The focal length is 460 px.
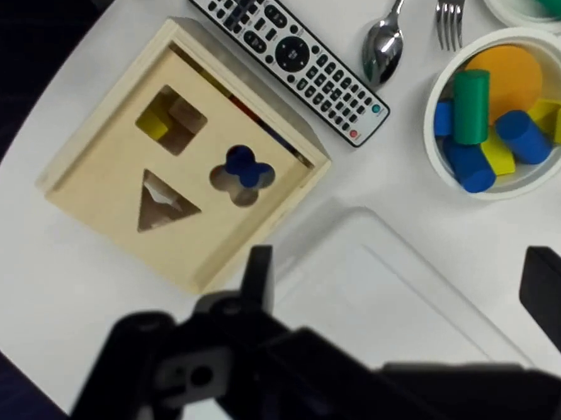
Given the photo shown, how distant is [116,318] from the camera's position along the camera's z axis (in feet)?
1.681

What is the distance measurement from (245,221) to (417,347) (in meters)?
0.215

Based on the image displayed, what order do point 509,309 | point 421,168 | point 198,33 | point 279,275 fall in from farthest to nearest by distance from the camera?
point 509,309 → point 421,168 → point 279,275 → point 198,33

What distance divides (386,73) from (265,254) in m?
0.337

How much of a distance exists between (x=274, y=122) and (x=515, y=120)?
9.45 inches

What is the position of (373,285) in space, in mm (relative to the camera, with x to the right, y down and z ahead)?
(81, 67, 401)

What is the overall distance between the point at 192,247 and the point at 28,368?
30.1cm

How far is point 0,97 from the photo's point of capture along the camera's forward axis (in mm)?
1088

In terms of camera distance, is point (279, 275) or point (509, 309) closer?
point (279, 275)

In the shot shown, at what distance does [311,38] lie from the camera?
0.397m

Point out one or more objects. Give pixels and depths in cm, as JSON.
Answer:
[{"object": "bowl", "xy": [430, 117], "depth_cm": 42.6}, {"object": "remote control", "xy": [288, 63], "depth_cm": 40.1}]

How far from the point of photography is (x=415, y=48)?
436 millimetres

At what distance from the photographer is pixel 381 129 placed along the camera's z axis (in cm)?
45.9

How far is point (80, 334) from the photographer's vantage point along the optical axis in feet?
1.698

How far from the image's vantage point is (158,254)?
36.4 centimetres

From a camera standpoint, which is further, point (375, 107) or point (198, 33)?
point (375, 107)

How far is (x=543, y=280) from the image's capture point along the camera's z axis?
139mm

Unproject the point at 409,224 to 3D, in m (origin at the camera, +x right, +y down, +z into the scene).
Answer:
(0.142, 0.016, 0.499)
